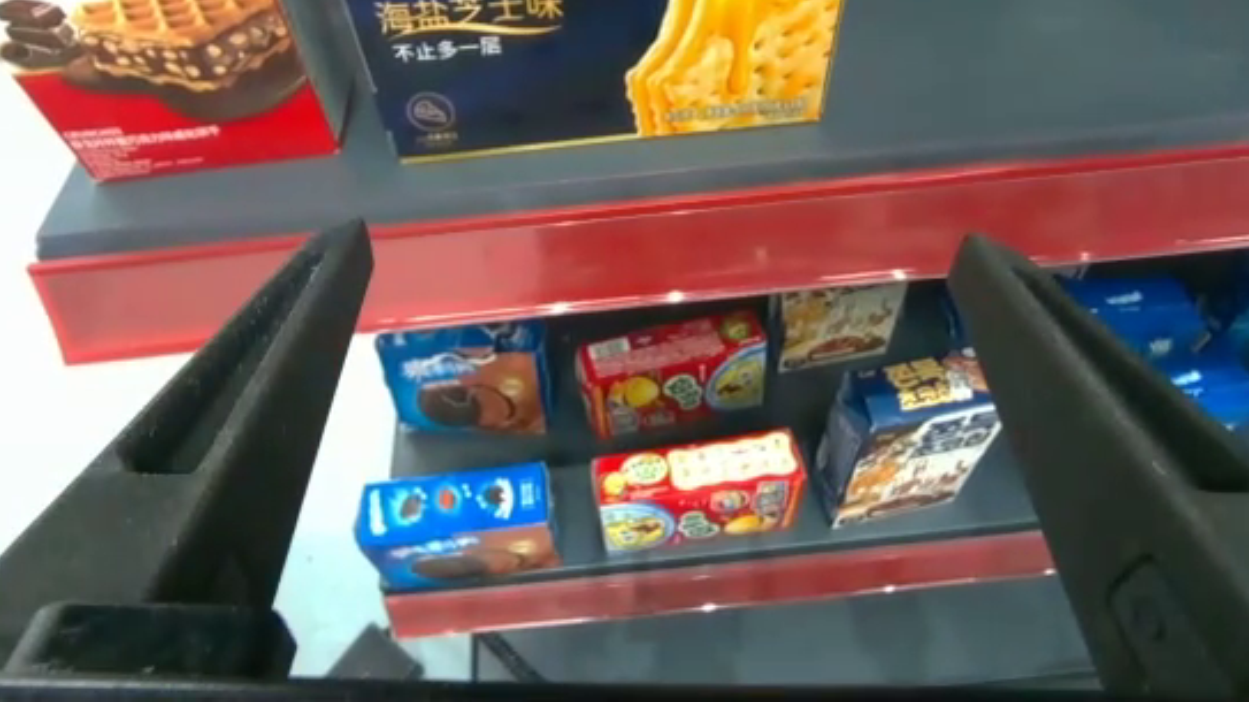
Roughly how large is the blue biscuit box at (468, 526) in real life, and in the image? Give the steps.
Actual size ~ 12.7 cm
Endpoints: (357, 540), (549, 516)
Size in the image = sqrt((549 - 357)**2 + (540 - 516)**2) = 193 px
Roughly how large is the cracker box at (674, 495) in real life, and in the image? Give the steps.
Actual size ~ 14.3 cm
Endpoints: (599, 507), (803, 475)
Size in the image = sqrt((803 - 599)**2 + (507 - 475)**2) = 206 px
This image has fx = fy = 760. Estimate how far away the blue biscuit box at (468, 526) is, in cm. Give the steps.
Depth = focal length * actual size / size in the image = 760 * 12.7 / 193 = 50.0 cm
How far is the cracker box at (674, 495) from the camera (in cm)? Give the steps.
Depth = focal length * actual size / size in the image = 760 * 14.3 / 206 = 52.8 cm
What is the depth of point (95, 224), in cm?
26.1
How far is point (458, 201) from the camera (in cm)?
25.7
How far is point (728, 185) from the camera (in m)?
0.258
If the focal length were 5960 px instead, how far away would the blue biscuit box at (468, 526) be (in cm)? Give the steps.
Depth = focal length * actual size / size in the image = 5960 * 12.7 / 193 = 392.2 cm
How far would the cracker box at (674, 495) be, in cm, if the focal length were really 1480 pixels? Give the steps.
Depth = focal length * actual size / size in the image = 1480 * 14.3 / 206 = 102.7 cm
